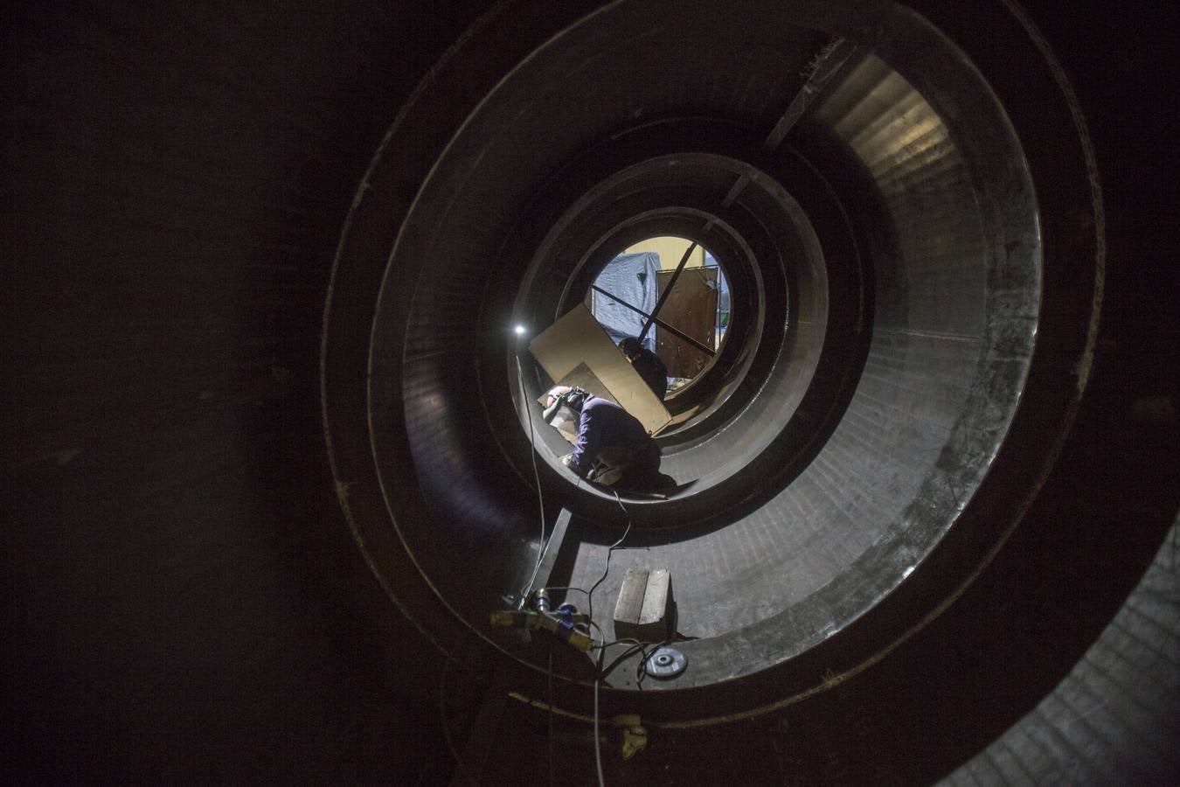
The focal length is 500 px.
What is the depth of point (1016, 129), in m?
1.625
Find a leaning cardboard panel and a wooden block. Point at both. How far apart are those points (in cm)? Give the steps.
Leaning cardboard panel: at (600, 361), depth: about 362.6 cm
Wooden block: at (644, 605), depth: about 217.8 cm
Difference in the image plane: about 116.2 cm
Depth difference = 362.6 - 217.8 = 144.8 cm
Distance = sqrt(difference in the image plane^2 + depth difference^2) = sqrt(116.2^2 + 144.8^2) = 185.7 cm
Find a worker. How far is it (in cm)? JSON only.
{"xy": [606, 442], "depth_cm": 307.6}
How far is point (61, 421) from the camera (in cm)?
117.0
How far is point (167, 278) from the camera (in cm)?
126.0
